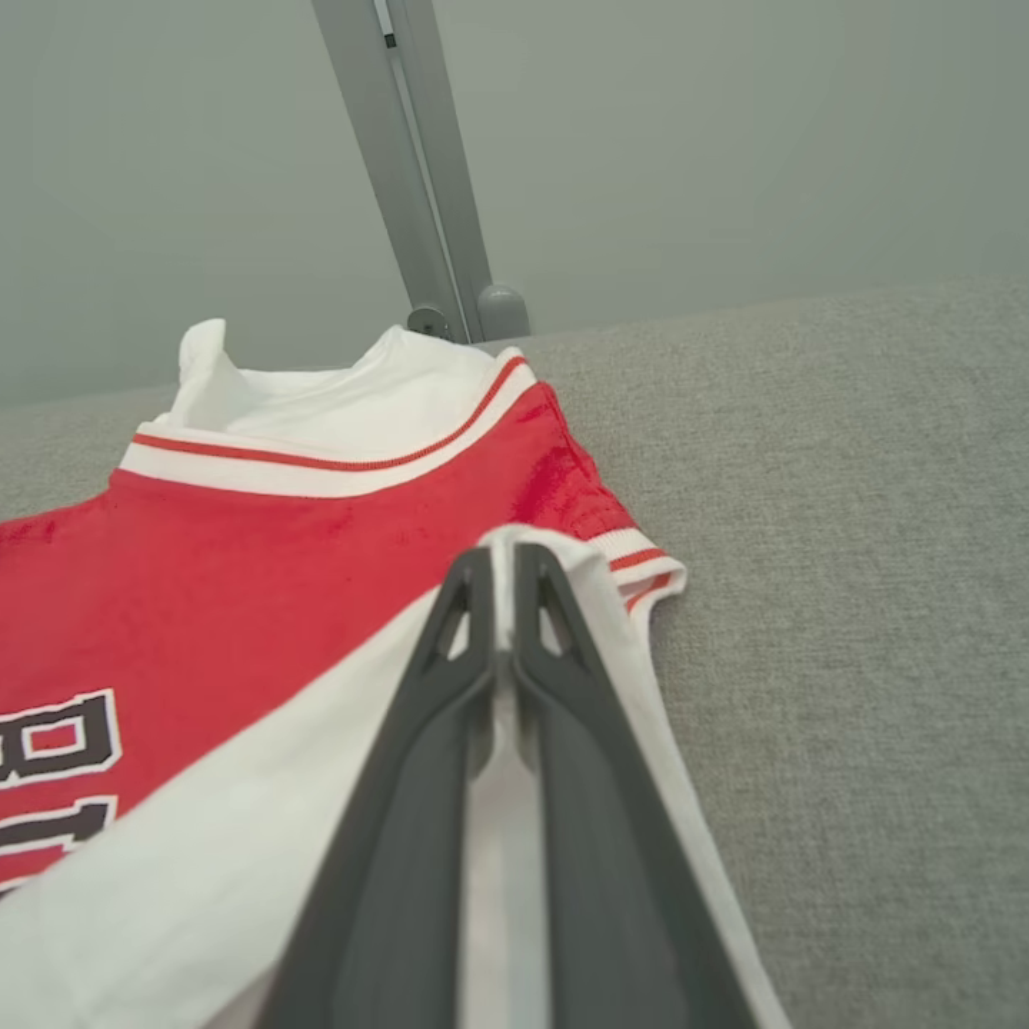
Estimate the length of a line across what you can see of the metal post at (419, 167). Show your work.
Real span ≈ 6.5 cm
Opposite edges: (370, 182), (465, 154)
Span in the image = √((465 − 370)² + (182 − 154)²) = 99 px
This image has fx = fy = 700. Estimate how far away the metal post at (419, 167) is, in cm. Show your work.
Depth = focal length × real span / span in the image = 700 × 6.5 / 99 = 46.0 cm
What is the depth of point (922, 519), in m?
0.176
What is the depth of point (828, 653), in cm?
15.7
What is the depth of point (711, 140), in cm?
42.3
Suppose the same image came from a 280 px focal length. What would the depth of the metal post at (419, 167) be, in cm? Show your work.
Depth = focal length × real span / span in the image = 280 × 6.5 / 99 = 18.4 cm
